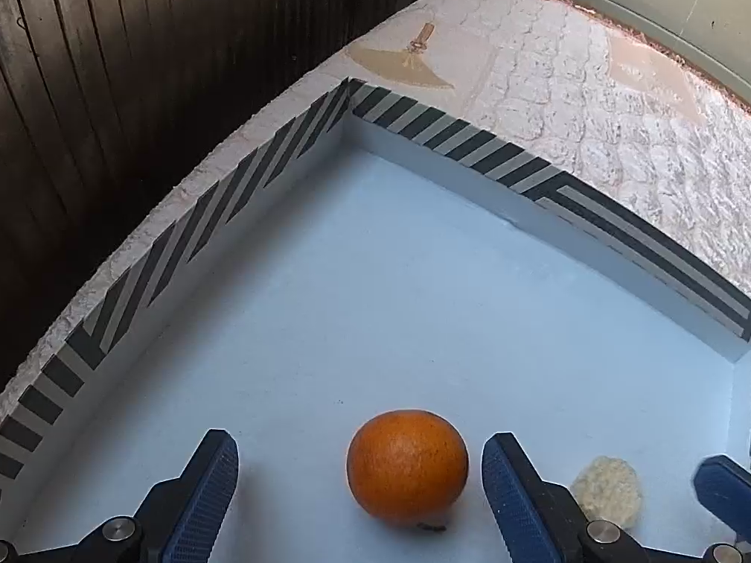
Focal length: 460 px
Input: I want to know how far the orange @ [407, 476] is from the camera. Use cm. Number only.
Output: 11.0
Input: Grasp planning: width of the orange @ [407, 476]? Use cm. Number only.
Output: 3.3
